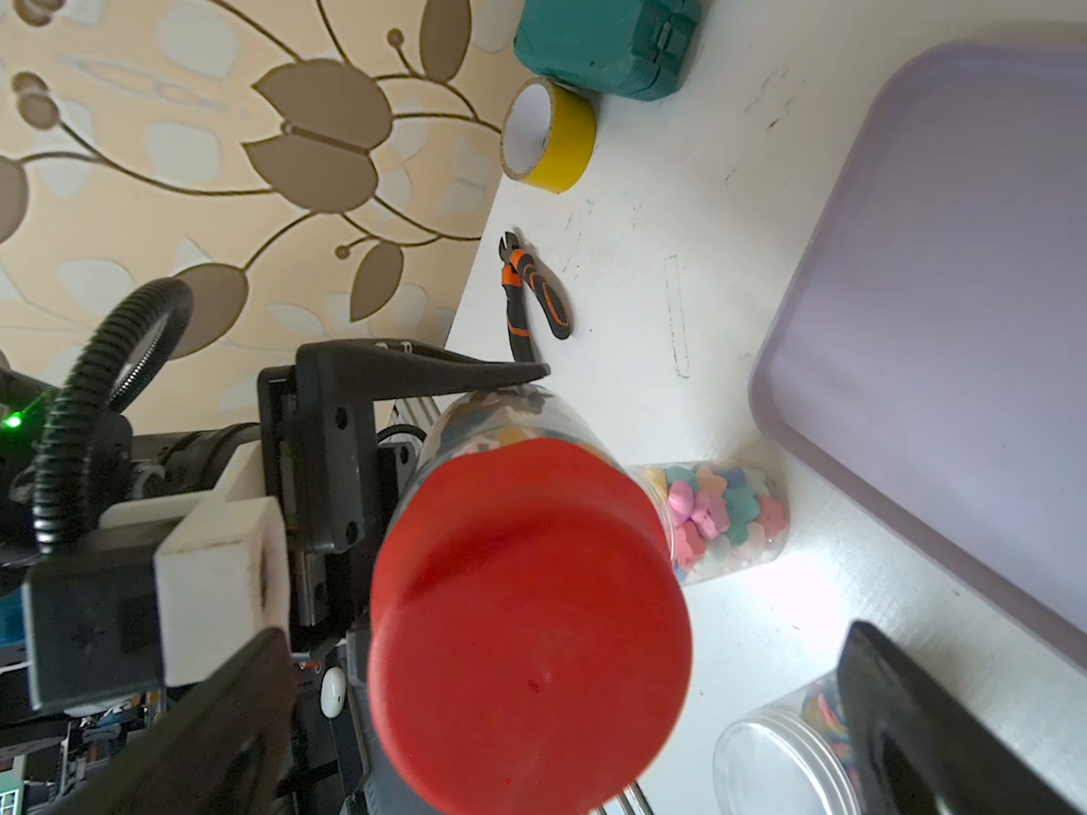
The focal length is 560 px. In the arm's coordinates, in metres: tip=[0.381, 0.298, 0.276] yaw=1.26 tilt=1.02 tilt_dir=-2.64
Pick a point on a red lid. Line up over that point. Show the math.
Red lid: pixel (529, 674)
Going straight down, the gripper lands at: (595, 649)
Error right in the picture ≈ -0.008 m
Error up in the picture ≈ -0.004 m
Picture right, in the arm's axes = (cos(yaw), sin(yaw)) = (cos(1.26), sin(1.26)) = (0.306, 0.952)
Picture up, in the arm's axes = (-sin(yaw), cos(yaw)) = (-0.952, 0.306)
Move = error right · picture right + error up · picture up = -0.008 · (0.306, 0.952) + (-0.004) · (-0.952, 0.306) = (0.001, -0.009) m
New position = tip + move = (0.381, 0.298) + (0.001, -0.009) = (0.382, 0.289) m
Length of the move = √(0.001² + (-0.009)²) = 0.009 m
Lined up before the move (within 0.02 m)? 0.009 < 0.02, so yes
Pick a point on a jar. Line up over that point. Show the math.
Jar: pixel (788, 780)
Going straight down, the gripper lands at: (595, 649)
Error right in the picture ≈ -0.043 m (as if seen from straight overhead; perspective puts the point's pixel right of the landing spot)
Error up in the picture ≈ -0.082 m
Picture right, in the arm's axes = (cos(yaw), sin(yaw)) = (cos(1.26), sin(1.26)) = (0.306, 0.952)
Picture up, in the arm's axes = (-sin(yaw), cos(yaw)) = (-0.952, 0.306)
Move = error right · picture right + error up · picture up = -0.043 · (0.306, 0.952) + (-0.082) · (-0.952, 0.306) = (0.065, -0.066) m
New position = tip + move = (0.381, 0.298) + (0.065, -0.066) = (0.446, 0.232) m
Length of the move = √(0.065² + (-0.066)²) = 0.093 m
Lined up before the move (within 0.02 m)? 0.093 ≥ 0.02, so no
